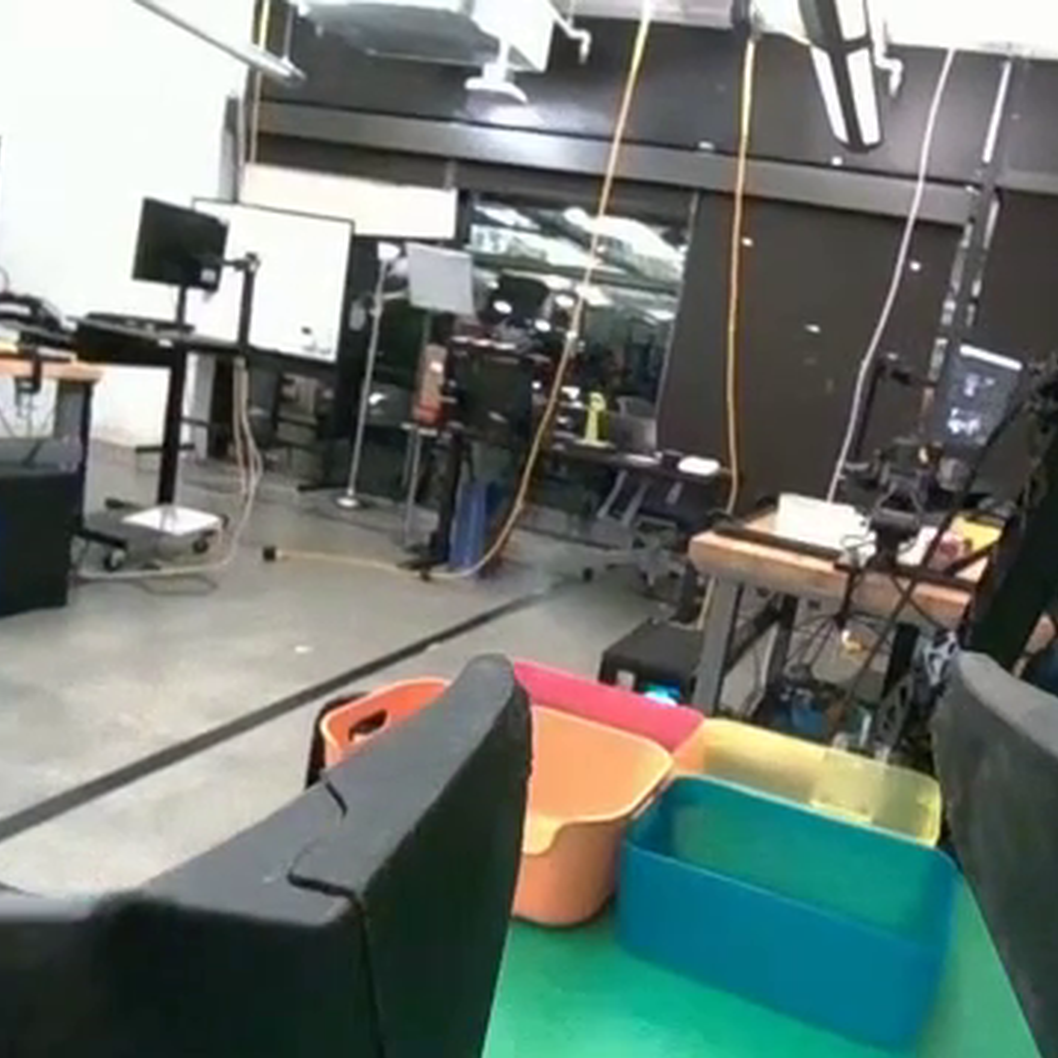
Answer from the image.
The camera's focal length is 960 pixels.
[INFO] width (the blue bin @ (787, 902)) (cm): 18.5
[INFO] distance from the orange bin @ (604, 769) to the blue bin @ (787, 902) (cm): 19.4
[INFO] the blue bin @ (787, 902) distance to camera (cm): 52.8
